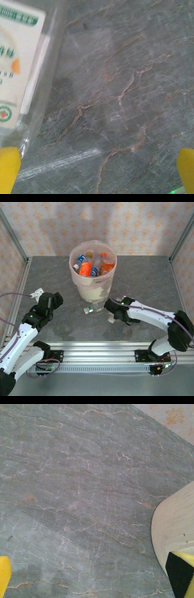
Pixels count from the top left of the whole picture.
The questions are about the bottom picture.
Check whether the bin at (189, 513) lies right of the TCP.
yes
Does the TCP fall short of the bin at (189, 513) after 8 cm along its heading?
yes
